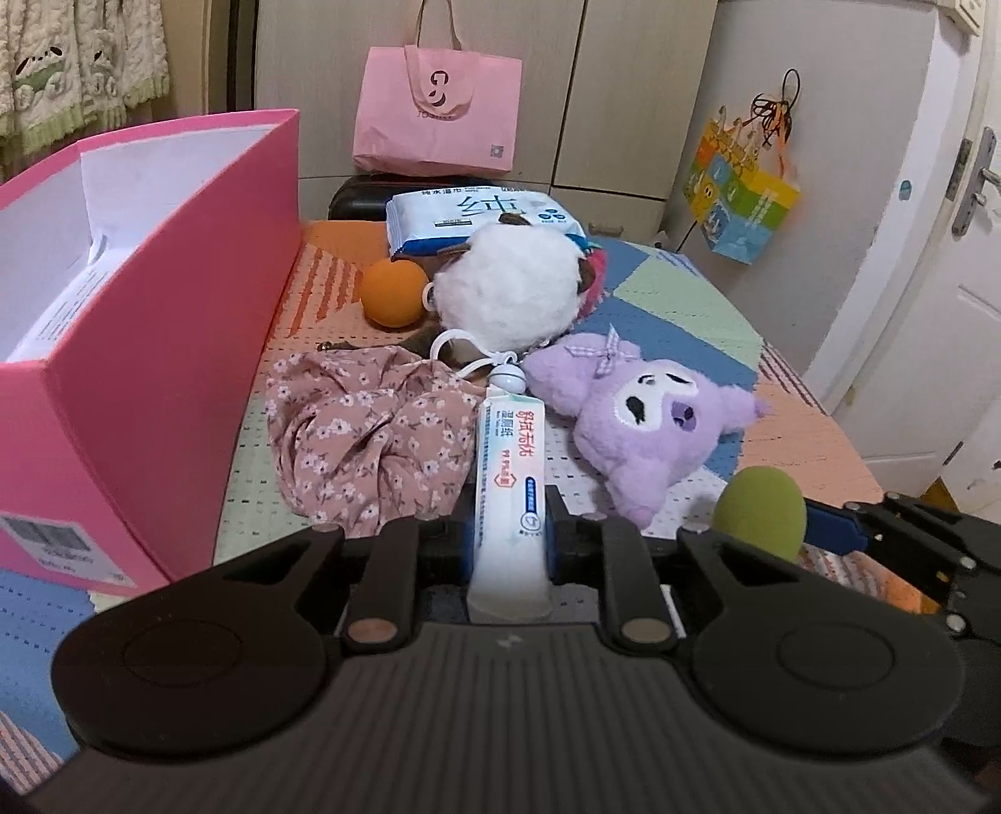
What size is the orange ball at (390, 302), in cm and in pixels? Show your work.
True size: about 3.8 cm
Edge pixels: (388, 329), (395, 261)
Size in pixels = sqrt((395 - 388)^2 + (329 - 261)^2) = 68 px
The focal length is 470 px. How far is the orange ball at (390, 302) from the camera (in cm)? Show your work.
Depth = focal length * true size / size in pixels = 470 * 3.8 / 68 = 26.3 cm
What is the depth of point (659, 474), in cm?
17.5
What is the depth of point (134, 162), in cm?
24.3
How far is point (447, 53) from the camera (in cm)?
75.6
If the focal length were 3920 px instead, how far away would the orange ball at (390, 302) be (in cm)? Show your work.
Depth = focal length * true size / size in pixels = 3920 * 3.8 / 68 = 219.1 cm
